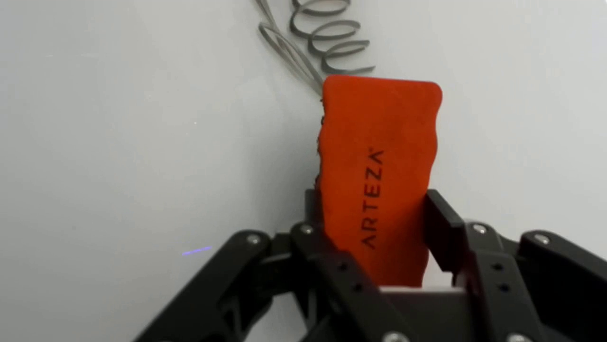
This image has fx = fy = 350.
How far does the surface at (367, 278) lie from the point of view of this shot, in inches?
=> 3.6 in
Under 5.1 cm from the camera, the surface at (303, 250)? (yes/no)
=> No
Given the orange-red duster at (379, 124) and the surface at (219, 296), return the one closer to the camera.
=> The surface at (219, 296)
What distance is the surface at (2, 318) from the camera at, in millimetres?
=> 221 mm
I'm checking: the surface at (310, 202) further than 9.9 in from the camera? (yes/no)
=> No
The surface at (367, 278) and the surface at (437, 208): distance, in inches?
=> 2.6 in
